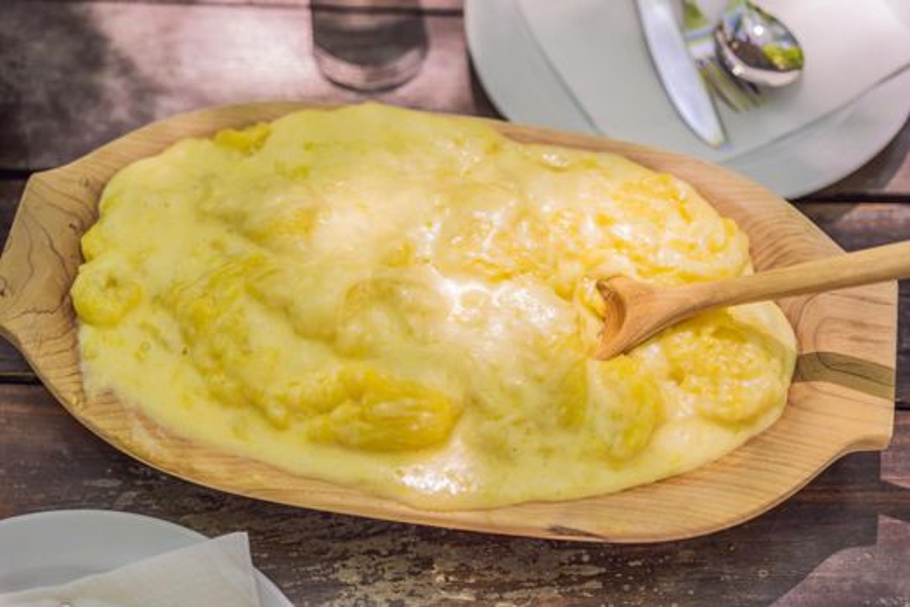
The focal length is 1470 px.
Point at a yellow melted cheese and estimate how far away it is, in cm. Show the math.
Position in the image: (422, 307)
Opposite edges: (84, 266), (791, 359)
Apparent span = √((791 - 84)² + (359 - 266)²) = 713 px
Actual span ≈ 31.0 cm
Distance from the camera = focal length · actual span / apparent span = 1470 · 31.0 / 713 = 63.9 cm
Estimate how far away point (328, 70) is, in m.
0.812
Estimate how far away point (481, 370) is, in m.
0.622
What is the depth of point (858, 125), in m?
0.774
